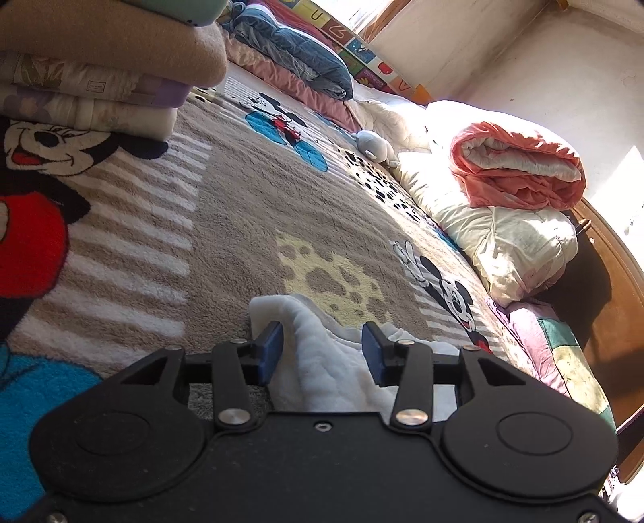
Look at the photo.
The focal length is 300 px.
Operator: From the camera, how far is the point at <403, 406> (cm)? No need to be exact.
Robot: 6 centimetres
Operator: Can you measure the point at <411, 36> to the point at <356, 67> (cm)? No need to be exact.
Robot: 41 centimetres
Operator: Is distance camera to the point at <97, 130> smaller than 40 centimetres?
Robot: yes
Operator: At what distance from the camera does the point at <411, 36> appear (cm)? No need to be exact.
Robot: 129 centimetres
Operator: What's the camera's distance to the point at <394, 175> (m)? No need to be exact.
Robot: 1.03 metres
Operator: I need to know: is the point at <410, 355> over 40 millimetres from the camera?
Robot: yes
